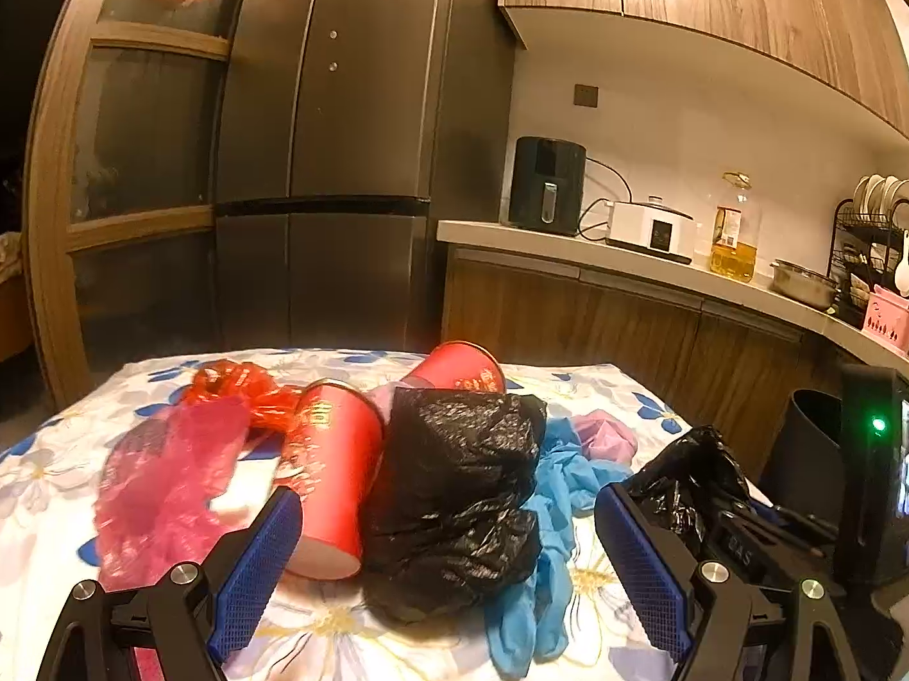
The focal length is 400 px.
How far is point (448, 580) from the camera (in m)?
0.15
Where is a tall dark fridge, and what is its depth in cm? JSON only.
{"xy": [322, 161], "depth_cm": 79.0}
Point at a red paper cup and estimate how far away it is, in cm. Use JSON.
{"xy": [329, 475], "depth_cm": 17.1}
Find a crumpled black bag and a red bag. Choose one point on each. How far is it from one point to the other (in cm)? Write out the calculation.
Crumpled black bag: pixel (457, 494), depth ≈ 15.9 cm
Red bag: pixel (233, 385), depth ≈ 24.9 cm
Offset in the image plane ≈ 16.0 cm
Depth offset = 24.9 - 15.9 = 9.0 cm
Total distance = √(offset in the image plane² + depth offset²) = √(16.0² + 9.0²) = 18.4 cm
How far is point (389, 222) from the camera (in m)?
0.80
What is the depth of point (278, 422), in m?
0.27
